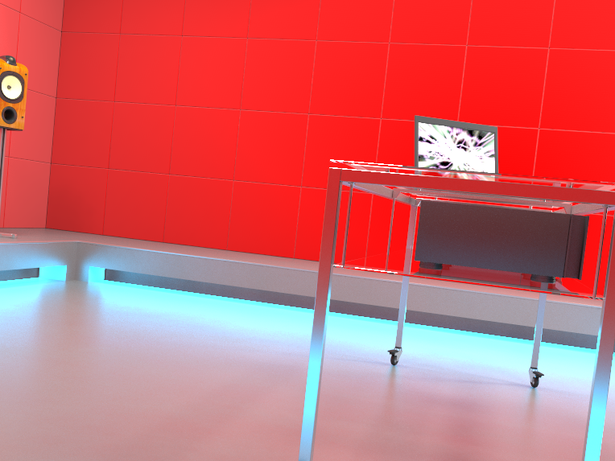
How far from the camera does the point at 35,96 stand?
5.18 metres

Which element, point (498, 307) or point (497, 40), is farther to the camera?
point (497, 40)

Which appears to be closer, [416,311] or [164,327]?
[164,327]

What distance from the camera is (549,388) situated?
2.77m

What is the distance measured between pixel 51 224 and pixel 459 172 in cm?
466

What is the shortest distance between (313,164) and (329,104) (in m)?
0.42

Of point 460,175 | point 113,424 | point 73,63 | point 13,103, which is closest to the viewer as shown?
point 460,175

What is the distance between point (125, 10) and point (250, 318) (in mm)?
2800

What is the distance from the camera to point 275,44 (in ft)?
16.4

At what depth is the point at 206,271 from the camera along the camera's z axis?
14.0ft

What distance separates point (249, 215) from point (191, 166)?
573 mm

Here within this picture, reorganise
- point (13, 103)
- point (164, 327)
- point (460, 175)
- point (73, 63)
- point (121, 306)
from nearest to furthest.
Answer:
1. point (460, 175)
2. point (164, 327)
3. point (121, 306)
4. point (13, 103)
5. point (73, 63)

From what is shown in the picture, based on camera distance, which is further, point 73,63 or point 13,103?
point 73,63

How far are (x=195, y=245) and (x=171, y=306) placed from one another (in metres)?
1.34

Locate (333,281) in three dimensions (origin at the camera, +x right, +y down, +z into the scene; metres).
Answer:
(0.15, 0.29, 4.07)

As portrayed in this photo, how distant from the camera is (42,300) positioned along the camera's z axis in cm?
356

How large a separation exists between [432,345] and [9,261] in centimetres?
230

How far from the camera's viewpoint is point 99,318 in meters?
3.24

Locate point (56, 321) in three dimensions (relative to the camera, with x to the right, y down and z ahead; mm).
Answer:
(-1089, 395, 3050)

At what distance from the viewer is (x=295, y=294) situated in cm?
433

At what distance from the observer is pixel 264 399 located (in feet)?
7.10

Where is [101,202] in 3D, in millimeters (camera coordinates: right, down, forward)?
(-1547, -212, 5323)

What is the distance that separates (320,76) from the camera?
491 centimetres
